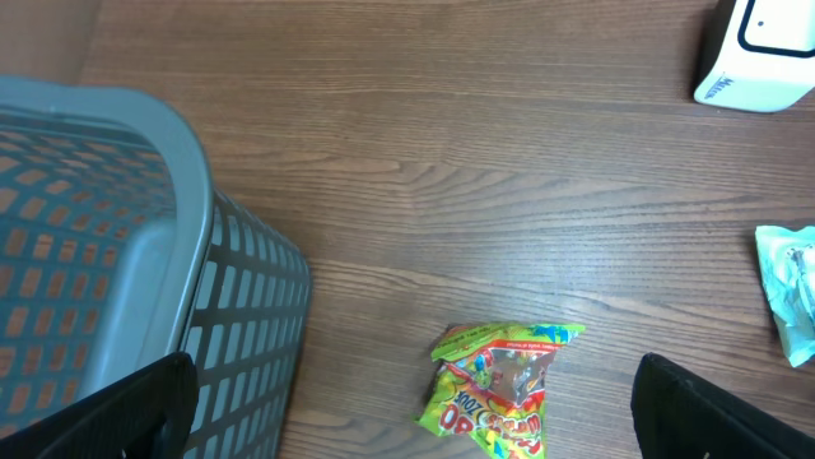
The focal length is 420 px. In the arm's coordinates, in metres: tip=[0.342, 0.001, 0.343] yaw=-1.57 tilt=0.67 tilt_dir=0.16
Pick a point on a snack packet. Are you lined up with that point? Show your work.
Snack packet: pixel (485, 406)
Going straight down, the gripper lands at: (448, 331)
Error right in the picture ~ 0.036 m
Error up in the picture ~ -0.067 m
Picture right, in the arm's axes = (cos(yaw), sin(yaw)) = (cos(-1.57), sin(-1.57)) = (0.001, -1.000)
Picture up, in the arm's axes = (-sin(yaw), cos(yaw)) = (1.000, 0.001)
Move = error right * picture right + error up * picture up = 0.036 * (0.001, -1.000) + (-0.067) * (1.000, 0.001) = (-0.067, -0.036) m
Target = tip + move = (0.342, 0.001) + (-0.067, -0.036) = (0.275, -0.035) m
Length of the move = sqrt((-0.067)**2 + (-0.036)**2) = 0.076 m
Lined up (within 0.02 m)? 0.076 >= 0.02, so no
